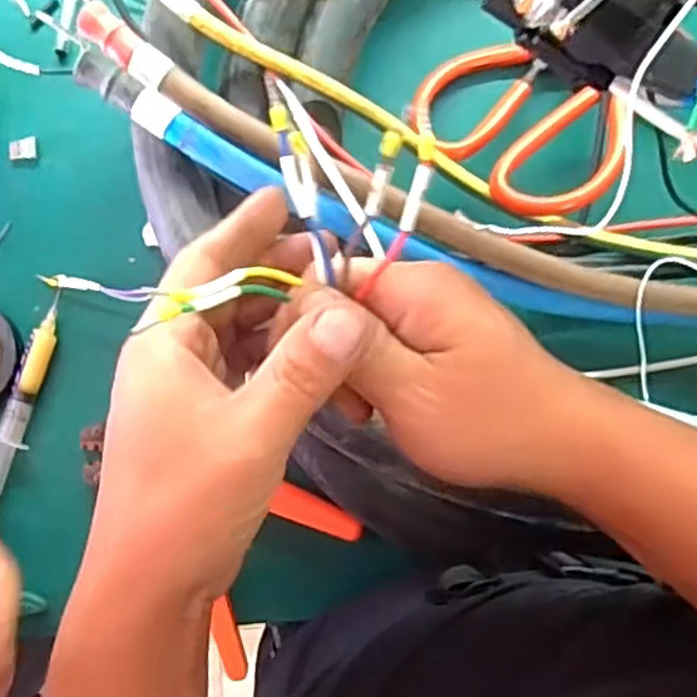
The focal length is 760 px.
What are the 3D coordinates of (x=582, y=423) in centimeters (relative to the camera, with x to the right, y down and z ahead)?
(7.4, 2.7, 26.5)

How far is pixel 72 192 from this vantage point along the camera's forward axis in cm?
51.3

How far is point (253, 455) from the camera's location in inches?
9.09

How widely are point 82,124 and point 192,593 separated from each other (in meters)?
0.383

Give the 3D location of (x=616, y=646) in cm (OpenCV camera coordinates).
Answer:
(10.1, 11.7, 30.2)

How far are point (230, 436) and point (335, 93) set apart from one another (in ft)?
0.915

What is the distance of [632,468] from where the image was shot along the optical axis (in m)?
0.267

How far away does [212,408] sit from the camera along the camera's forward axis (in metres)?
0.234

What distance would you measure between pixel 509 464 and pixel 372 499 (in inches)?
7.76

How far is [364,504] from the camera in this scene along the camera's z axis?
45.9 centimetres

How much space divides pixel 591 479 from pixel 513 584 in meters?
0.128

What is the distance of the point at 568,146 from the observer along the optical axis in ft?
1.739

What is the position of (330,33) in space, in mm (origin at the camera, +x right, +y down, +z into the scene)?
(-16, -181, 473)

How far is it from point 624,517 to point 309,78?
0.965ft

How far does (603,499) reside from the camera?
0.274 metres

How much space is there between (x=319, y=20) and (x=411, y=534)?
0.307 m

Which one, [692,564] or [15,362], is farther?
[15,362]

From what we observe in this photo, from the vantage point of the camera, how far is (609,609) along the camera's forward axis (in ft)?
1.062

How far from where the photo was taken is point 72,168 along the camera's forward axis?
0.513 m
